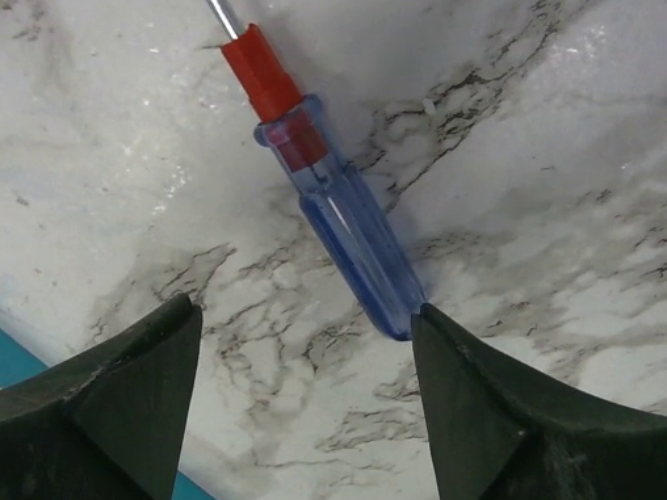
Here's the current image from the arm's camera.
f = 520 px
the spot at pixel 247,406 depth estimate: 8.3 inches
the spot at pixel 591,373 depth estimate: 7.1 inches
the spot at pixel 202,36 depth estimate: 5.6 inches
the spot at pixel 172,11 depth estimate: 5.5 inches
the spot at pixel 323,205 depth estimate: 5.8 inches
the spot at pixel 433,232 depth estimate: 6.4 inches
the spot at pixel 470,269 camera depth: 6.6 inches
